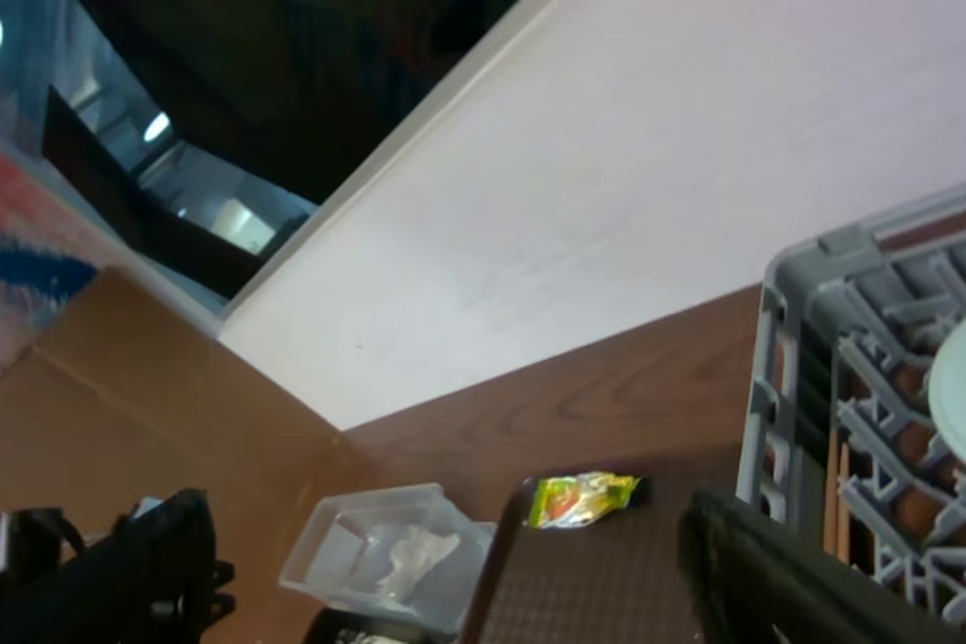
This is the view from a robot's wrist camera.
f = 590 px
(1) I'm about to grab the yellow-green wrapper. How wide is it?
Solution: It's about 4.7 centimetres across.
